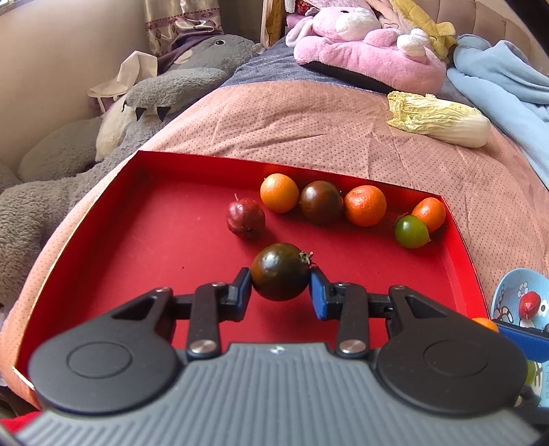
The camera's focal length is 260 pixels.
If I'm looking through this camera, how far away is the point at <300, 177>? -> about 241 mm
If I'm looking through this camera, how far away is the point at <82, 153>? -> about 666 mm
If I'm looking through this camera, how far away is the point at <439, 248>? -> about 221 mm
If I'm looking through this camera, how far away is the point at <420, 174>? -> about 301 mm
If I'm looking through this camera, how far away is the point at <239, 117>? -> about 336 mm
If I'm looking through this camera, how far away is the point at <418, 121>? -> about 369 mm
